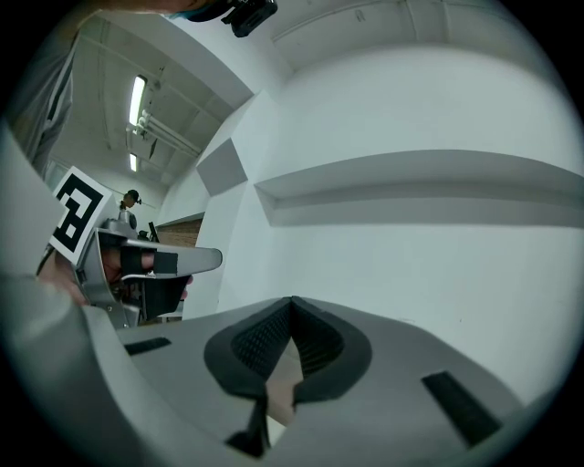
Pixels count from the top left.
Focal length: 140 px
**Question:** need distance point (386, 171) to point (297, 197)
A) 0.27m B) 0.19m C) 0.38m D) 0.55m
**Answer:** C

**Question:** How far is point (297, 197) from where the picture was taken?
A) 0.21m B) 1.09m C) 0.63m D) 0.36m
**Answer:** C

**Question:** how far behind point (306, 273), depth-wise, is point (191, 234)?
A) 1.48m B) 0.82m C) 0.45m D) 2.69m
**Answer:** B

**Question:** From the camera, how far is point (199, 161)?
A) 0.67m B) 1.03m
**Answer:** A

